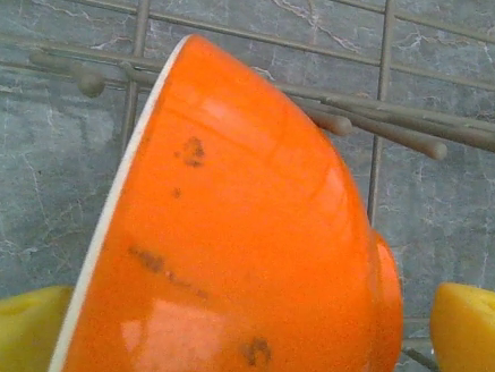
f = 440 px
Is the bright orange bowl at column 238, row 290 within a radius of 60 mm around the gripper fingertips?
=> Yes
